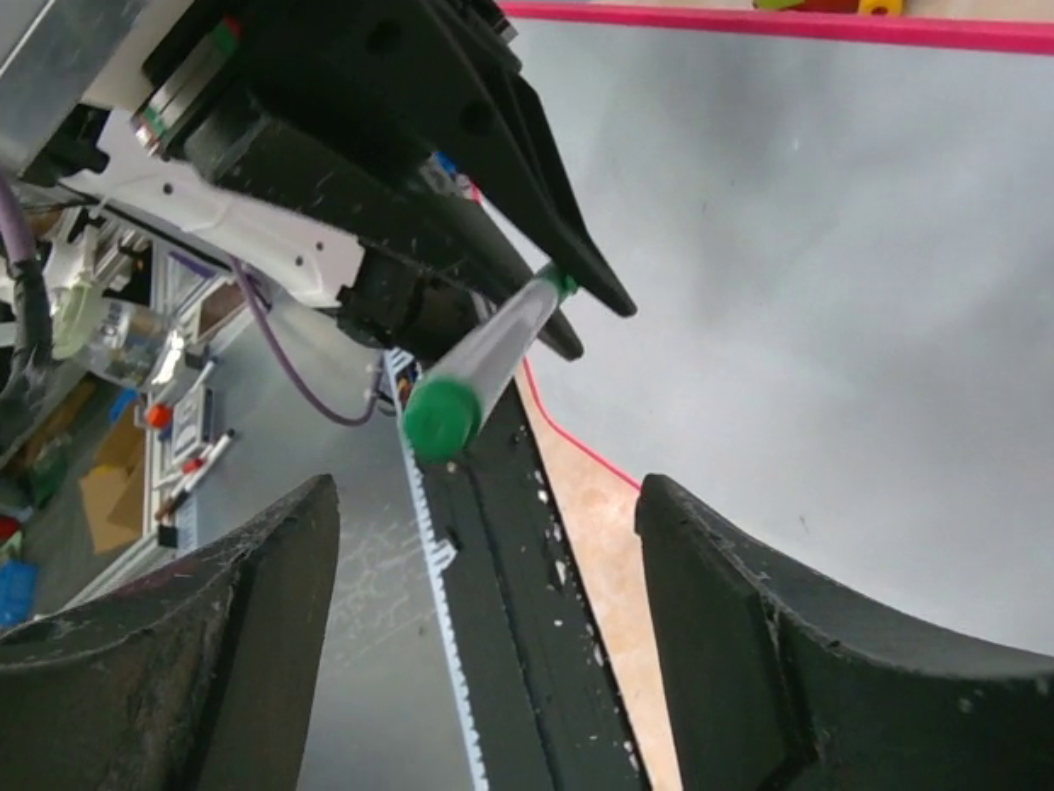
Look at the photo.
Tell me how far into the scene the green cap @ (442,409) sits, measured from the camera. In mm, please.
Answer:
104 millimetres
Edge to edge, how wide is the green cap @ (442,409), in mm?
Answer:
12 millimetres
